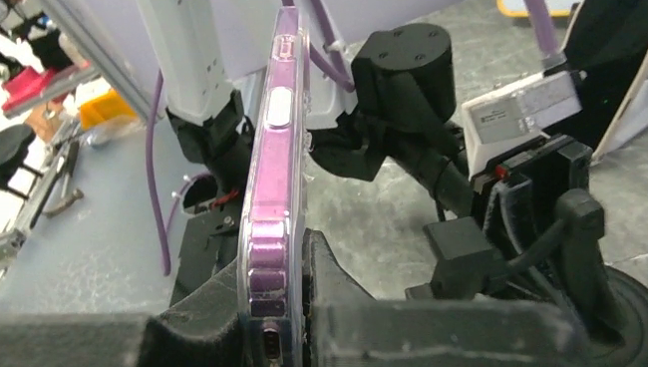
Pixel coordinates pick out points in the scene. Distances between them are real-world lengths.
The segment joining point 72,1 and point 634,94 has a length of 840 millimetres.
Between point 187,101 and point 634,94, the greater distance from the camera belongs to point 187,101.
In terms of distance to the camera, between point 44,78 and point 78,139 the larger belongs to point 44,78.
